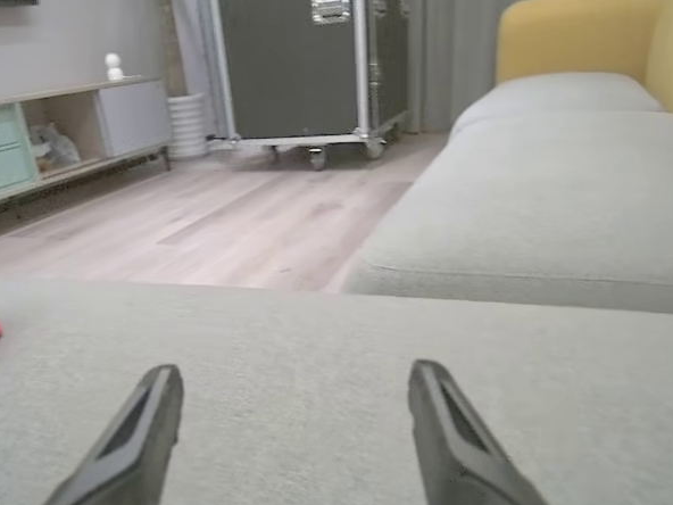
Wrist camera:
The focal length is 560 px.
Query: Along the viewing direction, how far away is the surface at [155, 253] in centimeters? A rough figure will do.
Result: 184
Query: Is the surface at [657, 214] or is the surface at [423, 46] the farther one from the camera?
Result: surface at [423, 46]
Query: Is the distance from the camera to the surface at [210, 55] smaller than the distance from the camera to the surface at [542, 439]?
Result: No
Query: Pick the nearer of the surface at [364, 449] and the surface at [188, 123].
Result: surface at [364, 449]
